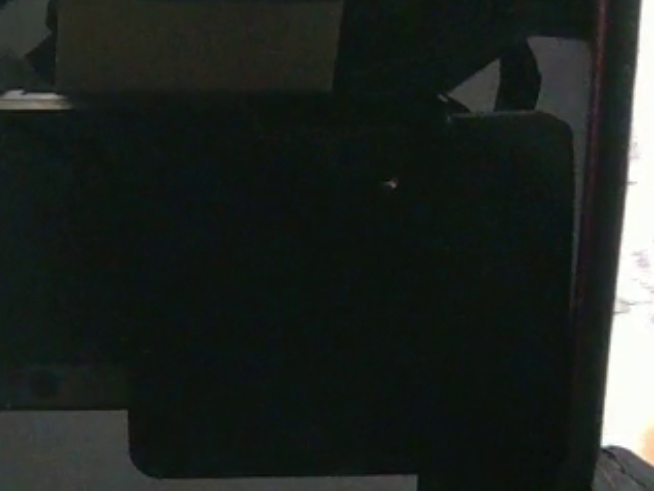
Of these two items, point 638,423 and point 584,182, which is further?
point 638,423

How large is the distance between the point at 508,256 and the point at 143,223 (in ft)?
0.095

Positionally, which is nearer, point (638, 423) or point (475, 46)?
point (475, 46)

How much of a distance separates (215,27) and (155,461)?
0.121ft

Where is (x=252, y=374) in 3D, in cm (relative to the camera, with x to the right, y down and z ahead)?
(-0.6, 1.1, 7.4)

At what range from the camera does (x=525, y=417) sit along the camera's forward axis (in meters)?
0.079

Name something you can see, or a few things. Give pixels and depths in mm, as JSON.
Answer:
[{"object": "phone", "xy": [176, 310], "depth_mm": 72}]

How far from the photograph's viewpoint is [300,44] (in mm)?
67

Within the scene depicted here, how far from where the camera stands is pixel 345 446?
0.252ft

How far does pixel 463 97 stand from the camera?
0.069 m

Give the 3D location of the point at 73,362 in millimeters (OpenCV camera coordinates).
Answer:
(-21, 10, 72)

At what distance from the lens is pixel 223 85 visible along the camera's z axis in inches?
2.66

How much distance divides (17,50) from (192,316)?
25mm

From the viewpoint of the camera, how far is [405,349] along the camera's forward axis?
2.94 inches

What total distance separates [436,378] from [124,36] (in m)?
0.037

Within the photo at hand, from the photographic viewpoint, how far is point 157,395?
0.074m

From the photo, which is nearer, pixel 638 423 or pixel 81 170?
pixel 81 170

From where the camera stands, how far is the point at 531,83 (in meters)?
0.068
